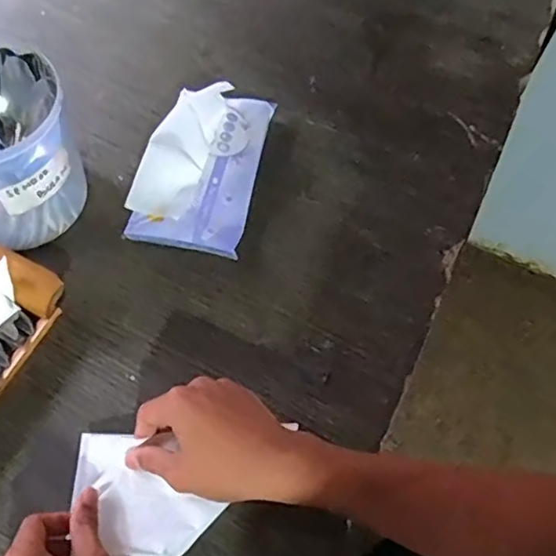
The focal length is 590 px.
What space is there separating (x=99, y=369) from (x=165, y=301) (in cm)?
8.5

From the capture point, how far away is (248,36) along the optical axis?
0.71 meters

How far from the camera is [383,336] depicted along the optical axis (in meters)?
0.54

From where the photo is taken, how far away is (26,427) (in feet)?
1.56

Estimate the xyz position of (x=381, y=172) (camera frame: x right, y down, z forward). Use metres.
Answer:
(0.106, -0.109, 0.622)

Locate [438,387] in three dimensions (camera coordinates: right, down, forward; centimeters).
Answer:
(42.8, 29.3, 161.3)

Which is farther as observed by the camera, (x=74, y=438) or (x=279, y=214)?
(x=279, y=214)

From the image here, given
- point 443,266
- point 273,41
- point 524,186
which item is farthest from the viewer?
point 524,186

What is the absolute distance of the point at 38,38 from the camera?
2.267ft

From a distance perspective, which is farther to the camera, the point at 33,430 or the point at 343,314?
the point at 343,314

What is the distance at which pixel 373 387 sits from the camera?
516mm

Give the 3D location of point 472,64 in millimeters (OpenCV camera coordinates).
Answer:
(231, -255, 729)

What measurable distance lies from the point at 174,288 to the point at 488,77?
46.1cm

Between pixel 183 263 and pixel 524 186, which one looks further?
pixel 524 186

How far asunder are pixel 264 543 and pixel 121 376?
180 millimetres

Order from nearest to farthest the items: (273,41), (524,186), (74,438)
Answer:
(74,438), (273,41), (524,186)

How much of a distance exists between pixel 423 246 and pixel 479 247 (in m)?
1.25

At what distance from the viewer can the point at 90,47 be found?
696 millimetres

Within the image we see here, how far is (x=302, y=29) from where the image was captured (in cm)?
72.7

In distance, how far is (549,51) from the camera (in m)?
1.23

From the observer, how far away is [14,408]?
1.573 ft

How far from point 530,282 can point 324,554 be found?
4.928 ft

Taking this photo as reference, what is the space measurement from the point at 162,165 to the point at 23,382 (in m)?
0.23
